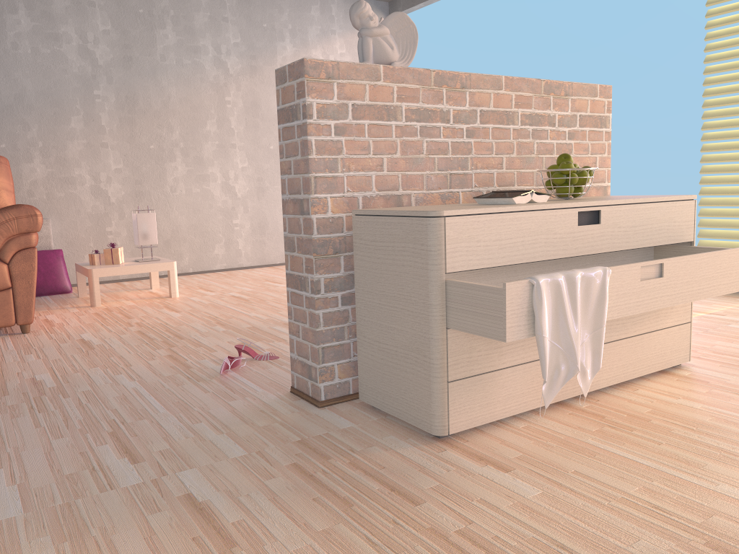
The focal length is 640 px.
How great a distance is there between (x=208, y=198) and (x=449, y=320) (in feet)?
13.8

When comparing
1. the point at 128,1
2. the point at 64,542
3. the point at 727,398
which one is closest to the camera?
the point at 64,542

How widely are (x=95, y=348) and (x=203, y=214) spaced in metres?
2.70

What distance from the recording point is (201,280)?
5.07m

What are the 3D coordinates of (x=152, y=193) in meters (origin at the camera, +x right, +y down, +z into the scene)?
(-1.77, -0.68, 5.21)

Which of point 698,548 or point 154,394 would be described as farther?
point 154,394

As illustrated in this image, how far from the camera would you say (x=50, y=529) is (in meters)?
1.32

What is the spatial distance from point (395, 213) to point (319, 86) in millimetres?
472

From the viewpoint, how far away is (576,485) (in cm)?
143

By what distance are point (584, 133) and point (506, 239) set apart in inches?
41.5

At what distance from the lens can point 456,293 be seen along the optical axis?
5.29 ft

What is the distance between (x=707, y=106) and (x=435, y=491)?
3349 millimetres

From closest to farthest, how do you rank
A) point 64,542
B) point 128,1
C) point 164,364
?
point 64,542 → point 164,364 → point 128,1

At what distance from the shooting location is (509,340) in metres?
1.49

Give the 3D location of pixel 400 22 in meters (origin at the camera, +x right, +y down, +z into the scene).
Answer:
(0.10, -0.83, 2.09)

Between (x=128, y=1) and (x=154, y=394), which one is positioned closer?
(x=154, y=394)

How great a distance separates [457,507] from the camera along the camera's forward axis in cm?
135

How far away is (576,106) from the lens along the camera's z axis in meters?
2.51

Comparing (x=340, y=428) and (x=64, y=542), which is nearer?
(x=64, y=542)

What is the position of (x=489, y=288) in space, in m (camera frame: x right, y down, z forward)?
(0.28, 0.03, 1.51)

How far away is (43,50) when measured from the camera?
4.69 metres

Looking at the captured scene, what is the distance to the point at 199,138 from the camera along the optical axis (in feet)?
17.6

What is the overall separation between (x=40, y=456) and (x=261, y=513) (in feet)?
2.40
